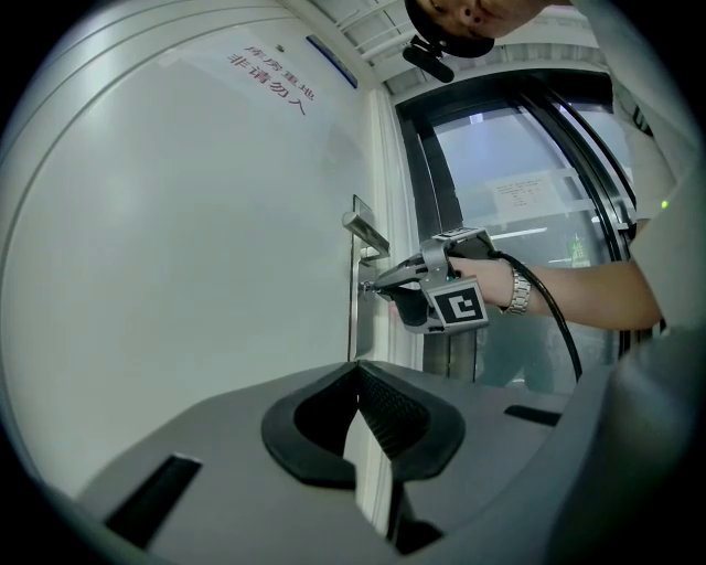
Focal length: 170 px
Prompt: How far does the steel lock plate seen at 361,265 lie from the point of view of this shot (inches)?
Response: 12.3

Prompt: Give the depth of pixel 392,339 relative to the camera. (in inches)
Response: 13.5

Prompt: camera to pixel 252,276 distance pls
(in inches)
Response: 6.4

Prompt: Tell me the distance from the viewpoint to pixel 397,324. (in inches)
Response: 14.1

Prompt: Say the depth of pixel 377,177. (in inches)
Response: 16.6

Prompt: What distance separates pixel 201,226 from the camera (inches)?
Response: 4.8

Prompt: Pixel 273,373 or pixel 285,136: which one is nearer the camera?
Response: pixel 273,373

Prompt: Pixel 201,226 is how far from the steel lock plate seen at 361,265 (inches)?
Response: 9.8

